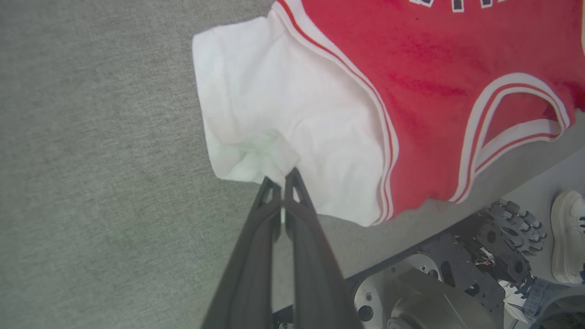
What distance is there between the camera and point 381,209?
0.474ft

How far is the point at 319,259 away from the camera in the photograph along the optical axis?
6.1 cm

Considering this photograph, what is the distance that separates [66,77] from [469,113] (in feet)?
0.841

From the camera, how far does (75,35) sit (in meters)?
0.115

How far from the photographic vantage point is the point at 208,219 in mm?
133

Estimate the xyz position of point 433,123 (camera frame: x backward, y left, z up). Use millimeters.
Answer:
(-151, -98, 24)

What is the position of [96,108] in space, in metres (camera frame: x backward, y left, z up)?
(-0.117, 0.105, 0.027)

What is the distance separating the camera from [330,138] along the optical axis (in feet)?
0.438

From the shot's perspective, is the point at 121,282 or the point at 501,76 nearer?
the point at 121,282

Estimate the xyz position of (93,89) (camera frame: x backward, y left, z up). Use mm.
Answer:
(-116, 107, 37)

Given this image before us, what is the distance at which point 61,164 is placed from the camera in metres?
0.114

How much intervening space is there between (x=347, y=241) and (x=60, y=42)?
0.211 metres

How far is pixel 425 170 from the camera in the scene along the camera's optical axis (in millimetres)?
151

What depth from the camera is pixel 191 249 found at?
0.132m

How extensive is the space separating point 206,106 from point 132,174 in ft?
0.182

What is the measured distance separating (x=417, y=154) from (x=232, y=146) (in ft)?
0.397

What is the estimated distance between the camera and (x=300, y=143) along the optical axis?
130 mm

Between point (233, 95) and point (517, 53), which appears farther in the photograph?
point (517, 53)

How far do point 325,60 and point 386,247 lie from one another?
0.468ft

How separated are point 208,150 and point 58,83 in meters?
0.086

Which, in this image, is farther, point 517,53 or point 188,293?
point 517,53
